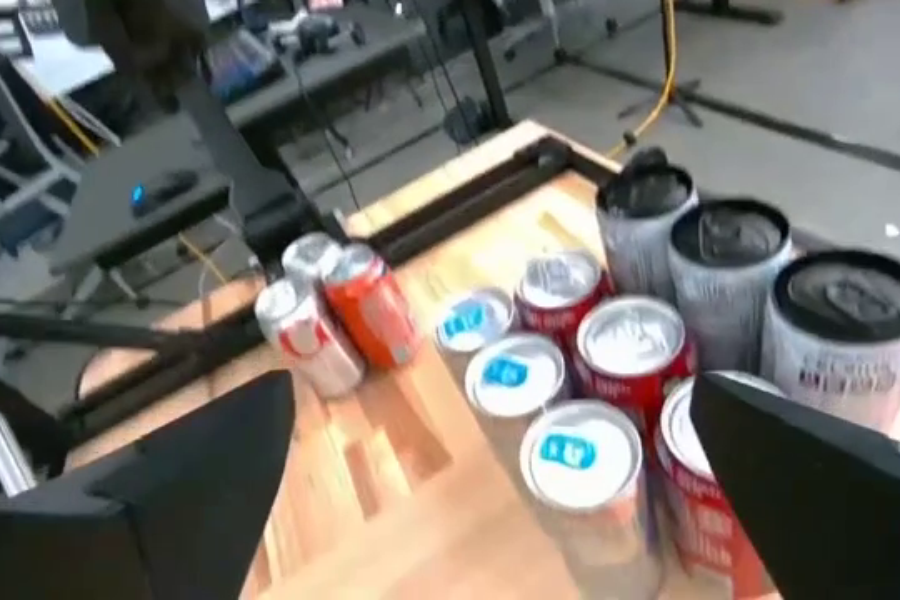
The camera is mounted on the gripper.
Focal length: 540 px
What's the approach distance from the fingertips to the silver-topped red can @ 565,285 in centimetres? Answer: 21.3 centimetres.
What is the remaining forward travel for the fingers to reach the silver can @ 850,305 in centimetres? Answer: 10.7 centimetres.
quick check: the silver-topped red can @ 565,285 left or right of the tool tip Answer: Right.
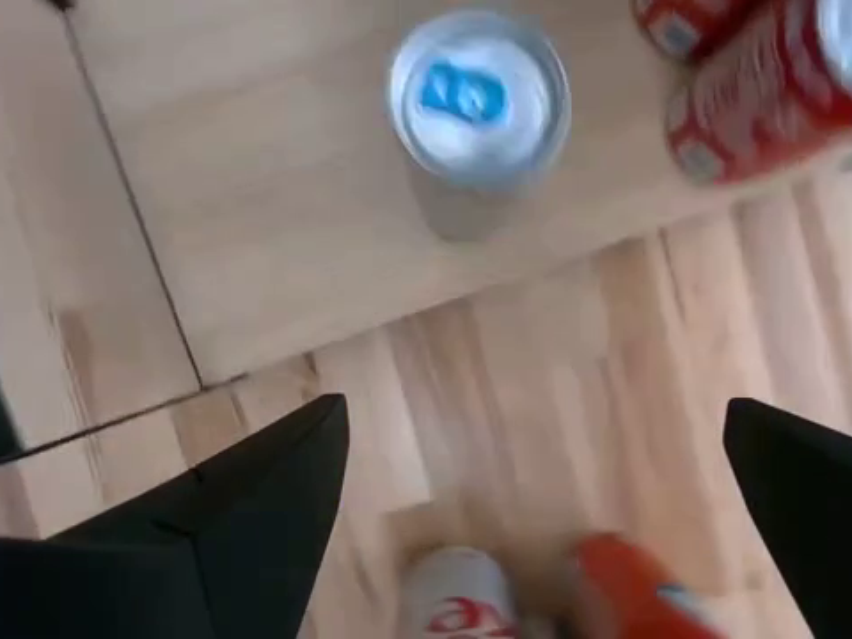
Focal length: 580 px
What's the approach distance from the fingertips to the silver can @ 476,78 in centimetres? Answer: 8.4 centimetres.
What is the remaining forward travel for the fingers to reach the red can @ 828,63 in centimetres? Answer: 11.1 centimetres.
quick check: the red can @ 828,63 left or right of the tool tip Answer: Right.
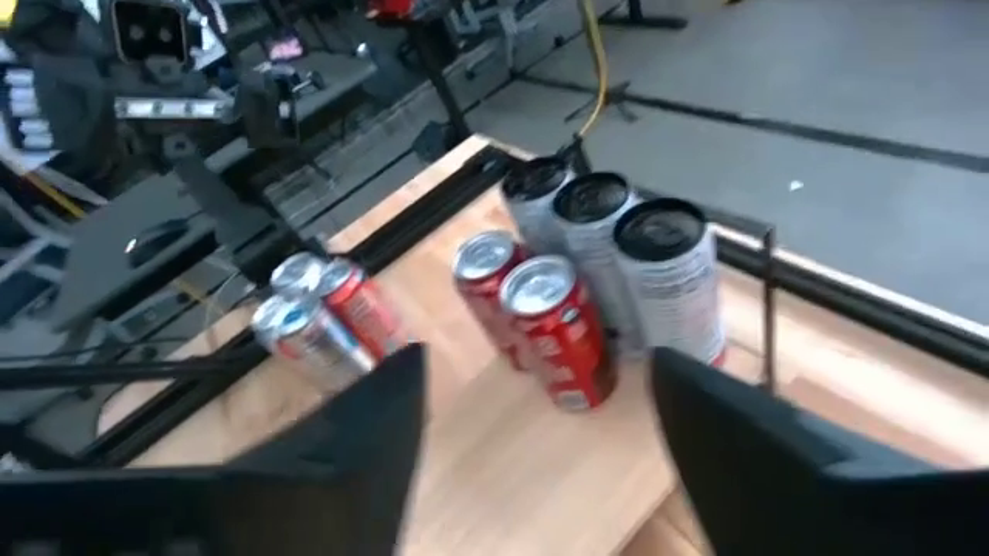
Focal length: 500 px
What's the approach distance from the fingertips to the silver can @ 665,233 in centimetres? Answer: 18.9 centimetres.
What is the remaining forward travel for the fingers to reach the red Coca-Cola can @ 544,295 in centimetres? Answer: 22.1 centimetres.
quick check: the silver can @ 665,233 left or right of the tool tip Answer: Right.
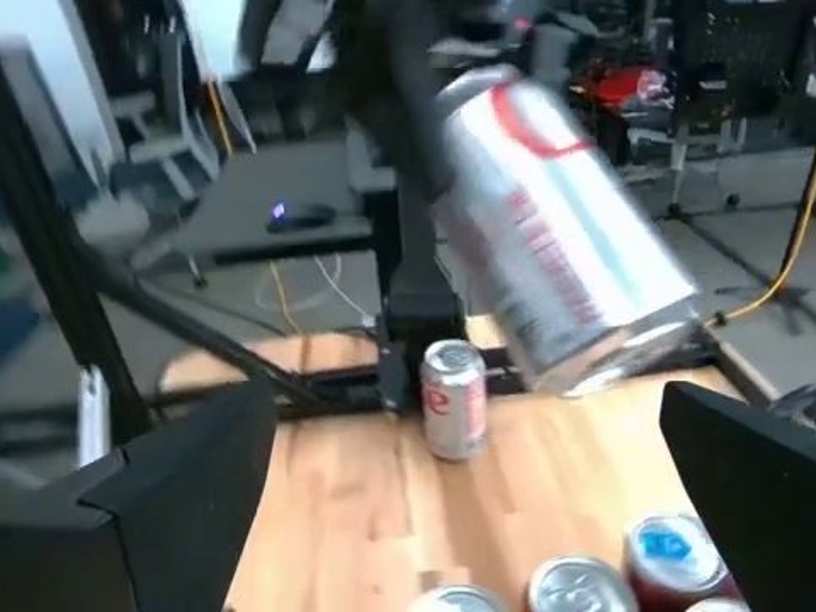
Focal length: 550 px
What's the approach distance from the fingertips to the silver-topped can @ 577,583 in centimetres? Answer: 13.1 centimetres.
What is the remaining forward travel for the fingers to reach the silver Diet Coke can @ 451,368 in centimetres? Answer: 39.8 centimetres.
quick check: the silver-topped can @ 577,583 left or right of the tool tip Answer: Right.
